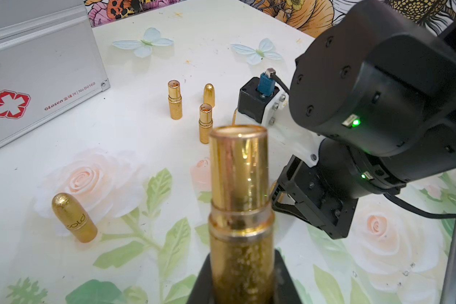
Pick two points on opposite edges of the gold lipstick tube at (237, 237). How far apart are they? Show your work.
Physical span ~ 1.7 cm
Edge pixels: (210, 237), (272, 237)
Span in the image = 272 - 210 = 62 px
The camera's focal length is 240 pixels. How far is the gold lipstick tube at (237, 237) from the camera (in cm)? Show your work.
Depth = focal length * physical span / span in the image = 240 * 1.7 / 62 = 6.6 cm
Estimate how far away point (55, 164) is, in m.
0.313
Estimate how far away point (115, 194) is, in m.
0.297
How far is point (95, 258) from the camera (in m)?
0.251
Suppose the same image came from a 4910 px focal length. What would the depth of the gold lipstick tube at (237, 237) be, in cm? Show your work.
Depth = focal length * physical span / span in the image = 4910 * 1.7 / 62 = 134.6 cm
